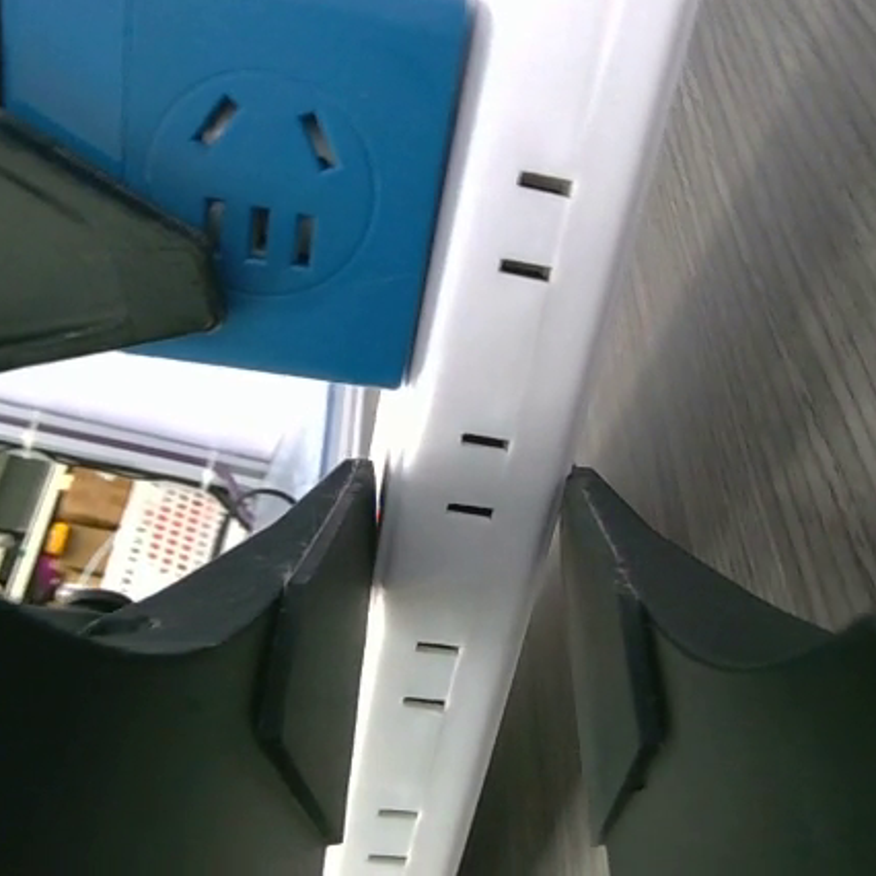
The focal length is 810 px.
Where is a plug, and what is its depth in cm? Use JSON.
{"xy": [266, 93], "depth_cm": 10.1}
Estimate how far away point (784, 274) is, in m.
0.16
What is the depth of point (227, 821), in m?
0.07
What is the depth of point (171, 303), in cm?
10.5
